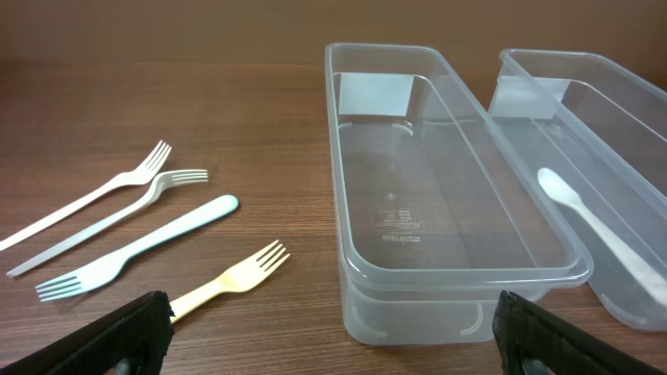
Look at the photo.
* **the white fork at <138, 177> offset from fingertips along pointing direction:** 9 inches
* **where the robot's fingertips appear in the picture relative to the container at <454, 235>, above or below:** below
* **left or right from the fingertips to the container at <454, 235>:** right
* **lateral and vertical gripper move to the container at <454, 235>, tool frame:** 4 inches to the right; 4 inches down
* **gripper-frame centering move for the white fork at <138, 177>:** 8 inches to the left; 3 inches down
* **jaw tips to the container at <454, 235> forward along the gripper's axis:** 7 inches
